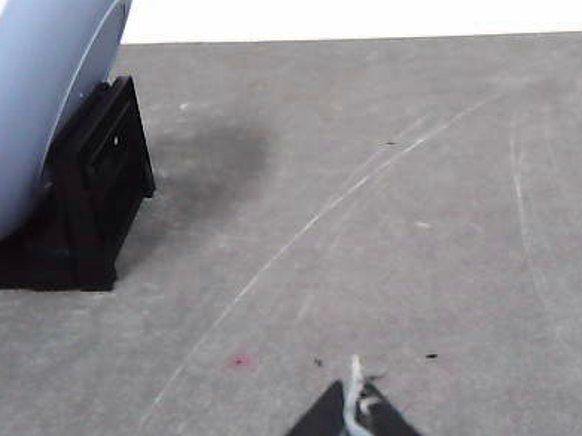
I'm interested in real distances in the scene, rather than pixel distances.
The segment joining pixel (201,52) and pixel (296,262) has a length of 41.0cm.
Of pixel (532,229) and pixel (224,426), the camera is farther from pixel (532,229).
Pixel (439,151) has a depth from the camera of 49.4cm.
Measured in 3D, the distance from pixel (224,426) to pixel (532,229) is 22.3cm.
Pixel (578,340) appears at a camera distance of 30.4cm.
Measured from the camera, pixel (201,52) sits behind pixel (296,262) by 34.8cm.
